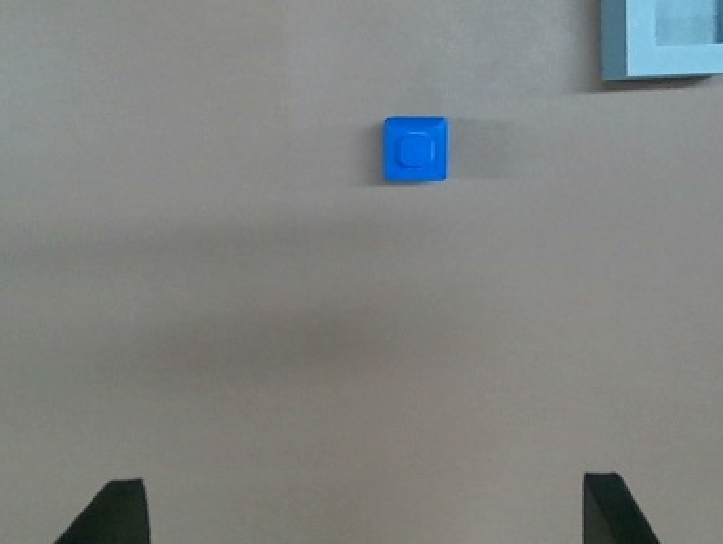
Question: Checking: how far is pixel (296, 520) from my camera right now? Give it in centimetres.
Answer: 67.3 centimetres

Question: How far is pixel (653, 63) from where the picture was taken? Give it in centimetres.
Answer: 49.2 centimetres

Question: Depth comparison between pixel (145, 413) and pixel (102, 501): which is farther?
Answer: Pixel (145, 413)

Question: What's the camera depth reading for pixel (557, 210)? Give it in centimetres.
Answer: 59.6 centimetres

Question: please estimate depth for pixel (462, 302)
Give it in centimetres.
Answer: 61.9 centimetres

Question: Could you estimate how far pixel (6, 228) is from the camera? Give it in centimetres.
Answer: 64.4 centimetres

